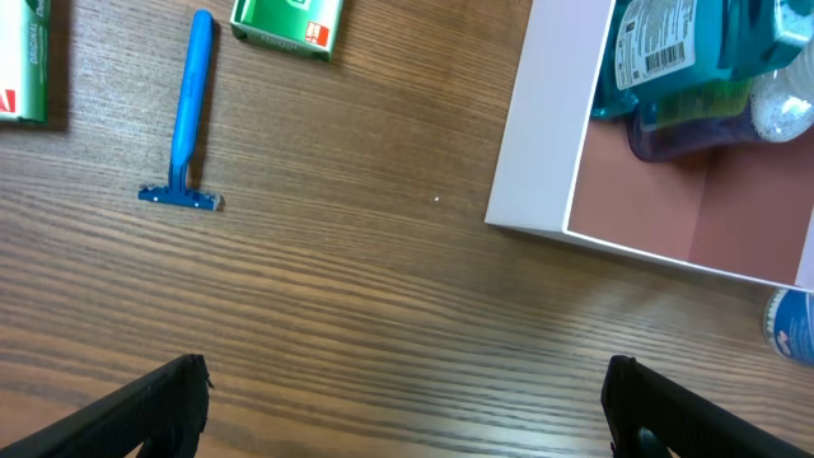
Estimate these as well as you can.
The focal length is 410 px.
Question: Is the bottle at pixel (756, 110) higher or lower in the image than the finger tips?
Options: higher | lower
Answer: higher

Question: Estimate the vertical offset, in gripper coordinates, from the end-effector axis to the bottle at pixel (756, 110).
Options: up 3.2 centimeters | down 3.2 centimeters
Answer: up 3.2 centimeters

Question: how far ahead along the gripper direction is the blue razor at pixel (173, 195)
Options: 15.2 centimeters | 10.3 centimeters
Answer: 15.2 centimeters

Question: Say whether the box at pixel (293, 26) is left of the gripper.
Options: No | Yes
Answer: Yes

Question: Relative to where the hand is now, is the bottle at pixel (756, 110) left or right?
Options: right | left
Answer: right

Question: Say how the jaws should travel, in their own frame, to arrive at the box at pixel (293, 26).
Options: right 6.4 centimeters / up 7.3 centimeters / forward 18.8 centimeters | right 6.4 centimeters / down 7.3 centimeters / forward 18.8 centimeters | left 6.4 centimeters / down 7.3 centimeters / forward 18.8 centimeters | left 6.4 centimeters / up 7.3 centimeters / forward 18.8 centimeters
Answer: left 6.4 centimeters / up 7.3 centimeters / forward 18.8 centimeters

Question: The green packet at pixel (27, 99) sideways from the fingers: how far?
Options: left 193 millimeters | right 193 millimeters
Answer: left 193 millimeters

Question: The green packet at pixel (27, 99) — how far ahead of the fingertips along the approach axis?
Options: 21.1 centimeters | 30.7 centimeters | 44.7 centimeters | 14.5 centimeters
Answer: 14.5 centimeters

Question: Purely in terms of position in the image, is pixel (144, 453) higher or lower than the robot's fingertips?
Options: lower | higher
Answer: lower

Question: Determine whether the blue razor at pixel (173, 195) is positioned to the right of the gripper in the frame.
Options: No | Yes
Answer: No

